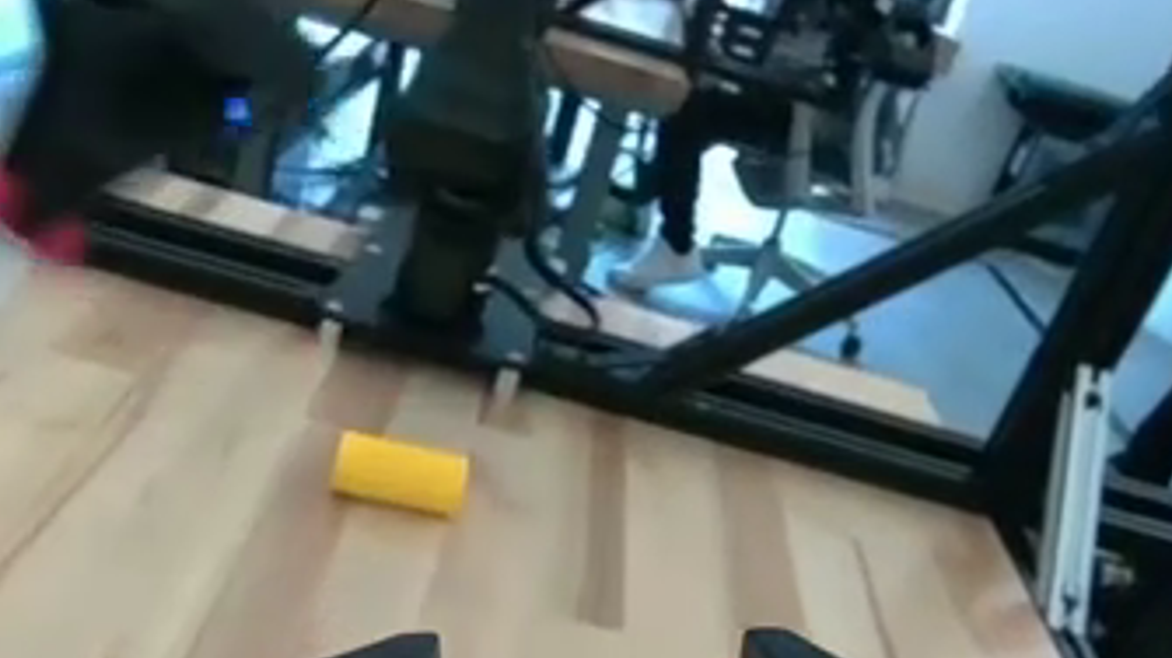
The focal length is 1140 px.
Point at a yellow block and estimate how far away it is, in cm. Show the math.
Location: (393, 474)
Edges: (338, 461), (465, 489)
Apparent span = √((465 - 338)² + (489 - 461)²) = 130 px
Actual span ≈ 6.0 cm
Depth = focal length · actual span / apparent span = 1140 · 6.0 / 130 = 52.6 cm
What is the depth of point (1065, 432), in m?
0.641
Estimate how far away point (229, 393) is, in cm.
58.7
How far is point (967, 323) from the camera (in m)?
3.840
